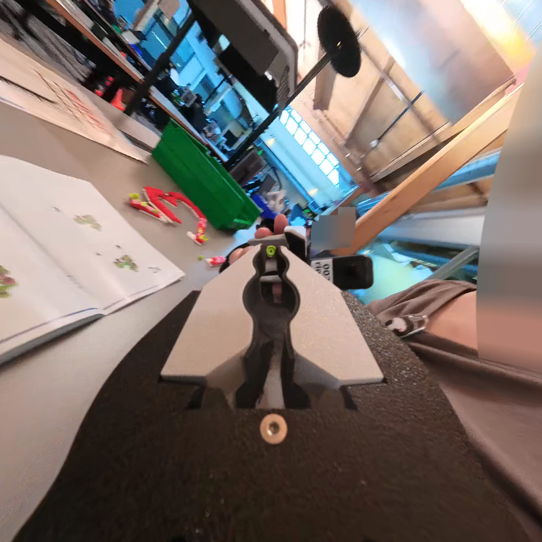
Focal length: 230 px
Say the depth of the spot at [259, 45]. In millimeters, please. The spot at [259, 45] appears at a camera distance of 532 millimeters.
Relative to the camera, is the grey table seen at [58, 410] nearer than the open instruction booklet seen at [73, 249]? Yes
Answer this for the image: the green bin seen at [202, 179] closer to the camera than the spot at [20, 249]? No
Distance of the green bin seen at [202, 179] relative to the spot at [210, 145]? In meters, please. Between the spot at [210, 145] and the green bin seen at [202, 179], the distance is 4.038 meters.
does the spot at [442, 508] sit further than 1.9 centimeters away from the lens Yes
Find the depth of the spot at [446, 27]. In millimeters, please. The z-distance from the camera to the spot at [446, 27] is 1698 millimeters.
